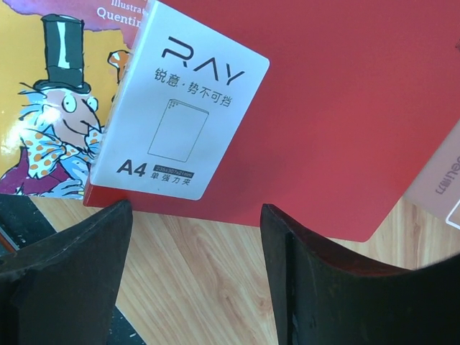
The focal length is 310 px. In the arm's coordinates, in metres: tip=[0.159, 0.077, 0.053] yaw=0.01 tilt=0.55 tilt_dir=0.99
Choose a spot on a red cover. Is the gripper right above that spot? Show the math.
Red cover: pixel (380, 73)
Where the gripper would land: (189, 199)
Error right in the picture ≈ 0.106 m
Error up in the picture ≈ 0.057 m
Picture right, in the arm's axes = (cos(yaw), sin(yaw)) = (cos(0.01), sin(0.01)) = (1.000, 0.010)
Picture up, in the arm's axes = (-sin(yaw), cos(yaw)) = (-0.010, 1.000)
Move = error right × picture right + error up × picture up = 0.106 × (1.000, 0.010) + 0.057 × (-0.010, 1.000) = (0.105, 0.058) m
New position = tip + move = (0.159, 0.077) + (0.105, 0.058) = (0.264, 0.135) m
Length of the move = √(0.105² + 0.058²) = 0.120 m
Lined up (within 0.02 m)? 0.120 ≥ 0.02, so no
